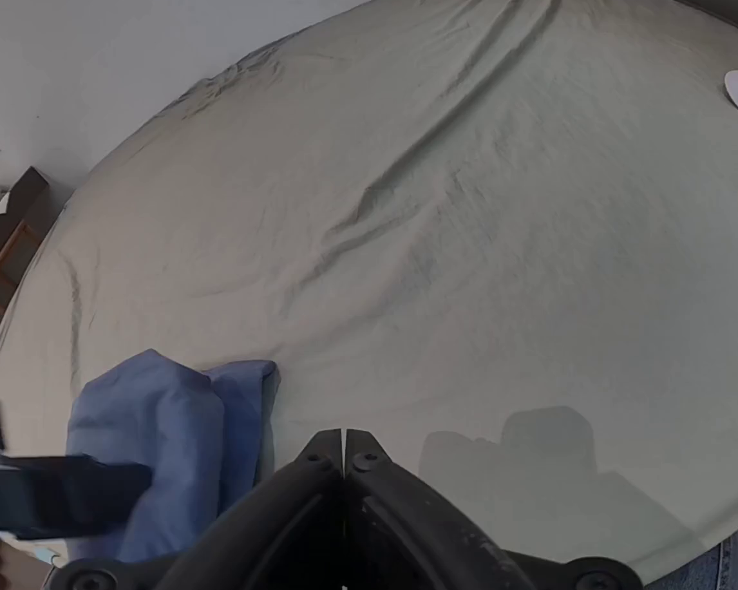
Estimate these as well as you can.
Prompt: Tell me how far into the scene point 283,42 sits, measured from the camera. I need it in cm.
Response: 103.7 centimeters from the camera.

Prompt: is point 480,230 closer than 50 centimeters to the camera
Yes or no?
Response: yes

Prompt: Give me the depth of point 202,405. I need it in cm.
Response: Approximately 21.4 centimeters.

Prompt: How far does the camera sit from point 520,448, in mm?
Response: Estimated at 186 millimeters.

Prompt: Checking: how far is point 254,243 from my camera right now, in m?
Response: 0.389 meters.

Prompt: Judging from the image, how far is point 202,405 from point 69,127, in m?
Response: Straight line: 1.745 meters.

